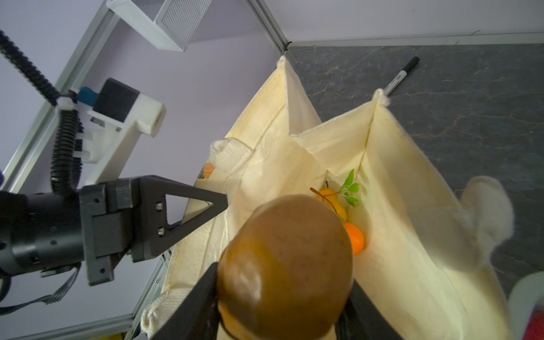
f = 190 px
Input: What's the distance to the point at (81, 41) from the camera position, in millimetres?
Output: 364
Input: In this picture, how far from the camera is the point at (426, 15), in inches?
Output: 15
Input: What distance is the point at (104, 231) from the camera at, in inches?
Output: 5
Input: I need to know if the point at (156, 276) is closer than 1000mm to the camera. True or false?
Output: true
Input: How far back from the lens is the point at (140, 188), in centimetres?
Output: 16
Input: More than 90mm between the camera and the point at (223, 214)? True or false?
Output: true
